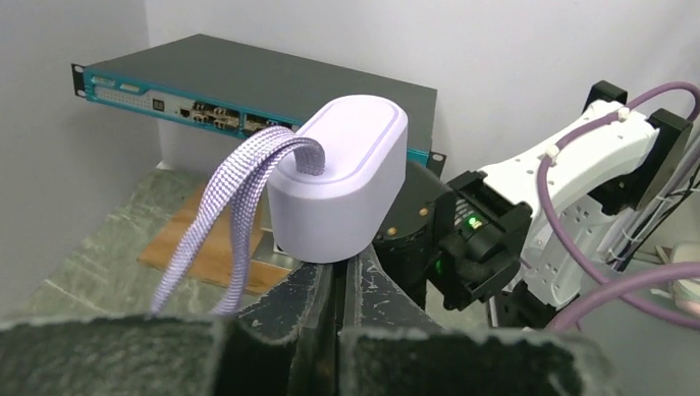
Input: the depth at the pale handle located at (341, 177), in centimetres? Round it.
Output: 10 centimetres.
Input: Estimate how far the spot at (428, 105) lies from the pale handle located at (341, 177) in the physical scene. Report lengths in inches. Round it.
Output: 24 inches.
